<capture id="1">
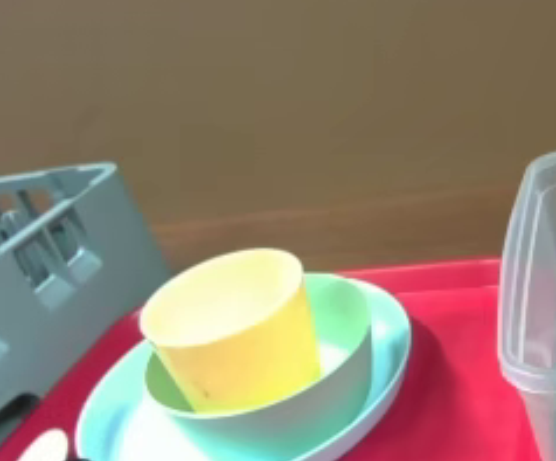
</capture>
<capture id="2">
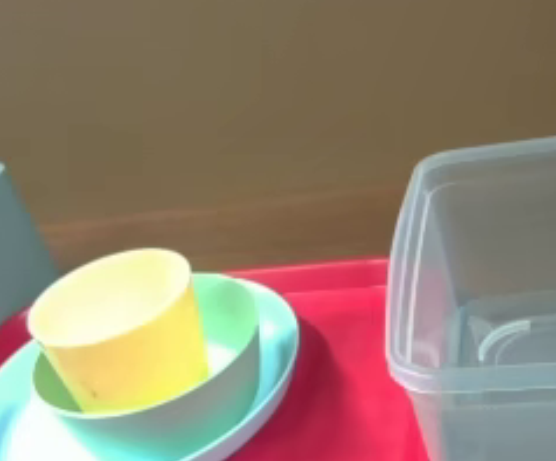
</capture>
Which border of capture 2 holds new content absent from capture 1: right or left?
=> right
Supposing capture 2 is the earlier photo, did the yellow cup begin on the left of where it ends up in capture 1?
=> yes
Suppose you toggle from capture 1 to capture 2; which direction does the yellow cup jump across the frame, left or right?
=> left
